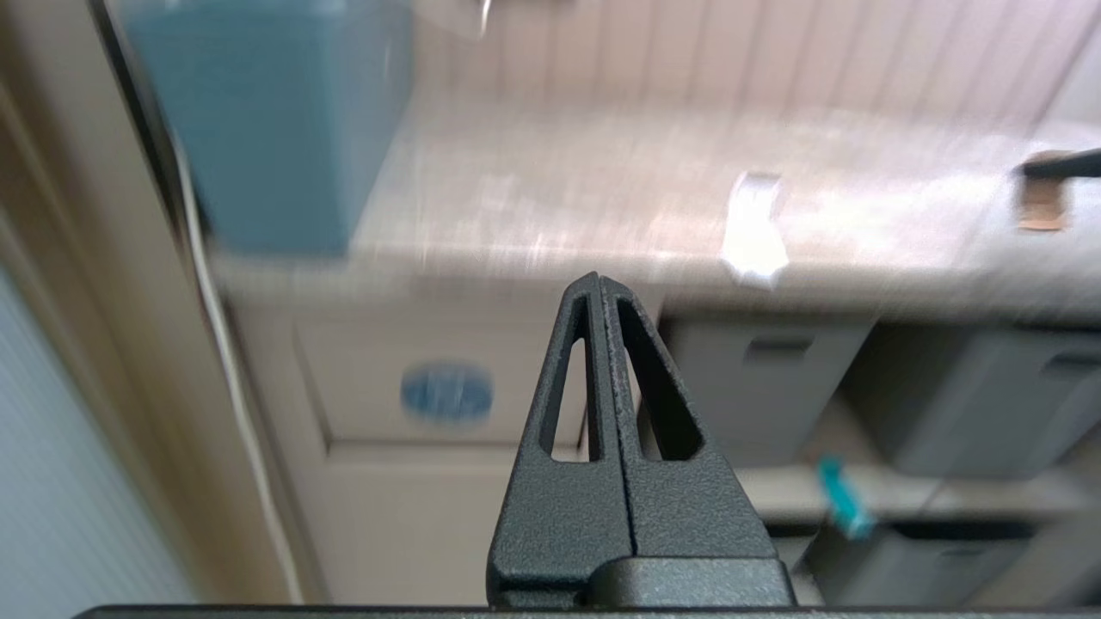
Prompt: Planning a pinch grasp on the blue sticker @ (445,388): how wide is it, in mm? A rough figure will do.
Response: 100 mm

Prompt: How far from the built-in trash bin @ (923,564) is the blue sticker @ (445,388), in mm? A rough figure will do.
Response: 859 mm

